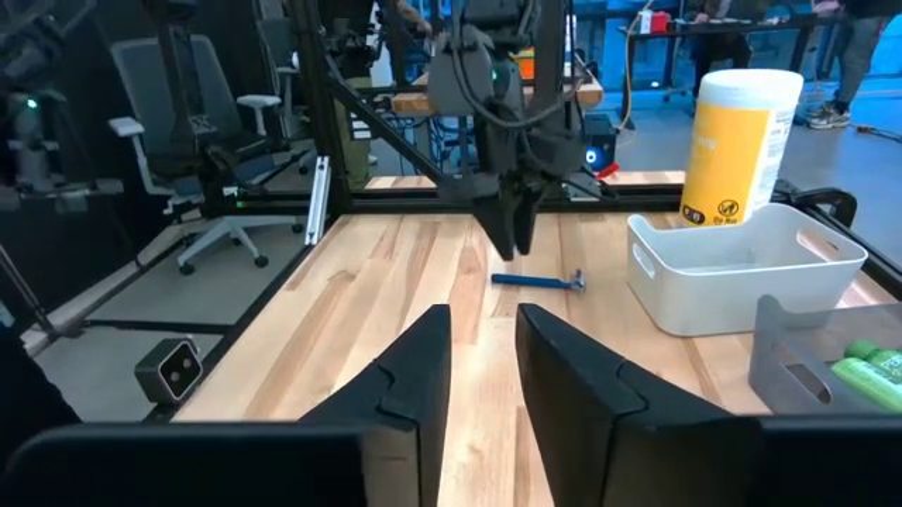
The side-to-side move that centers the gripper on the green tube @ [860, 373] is 324 mm right.
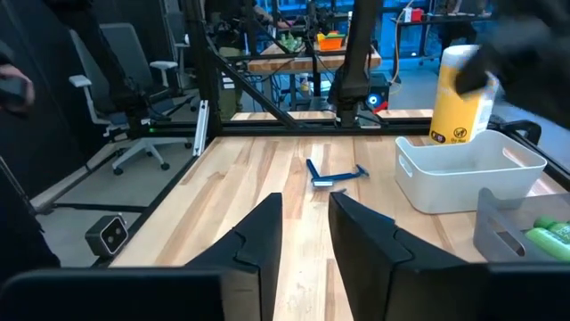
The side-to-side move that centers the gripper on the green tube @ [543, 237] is 324 mm right.
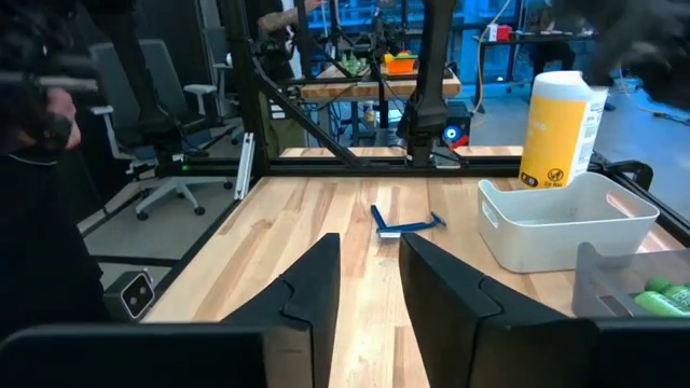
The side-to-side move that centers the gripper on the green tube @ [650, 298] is 323 mm right.
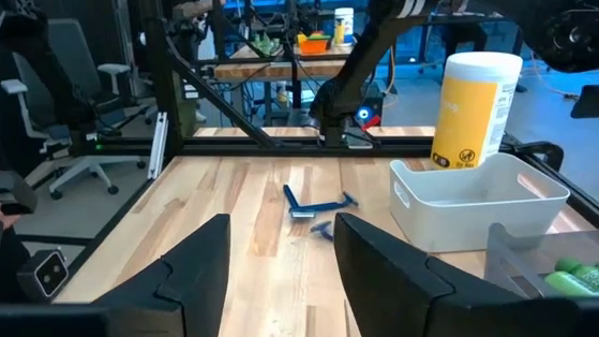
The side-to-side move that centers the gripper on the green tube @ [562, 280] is 321 mm right.
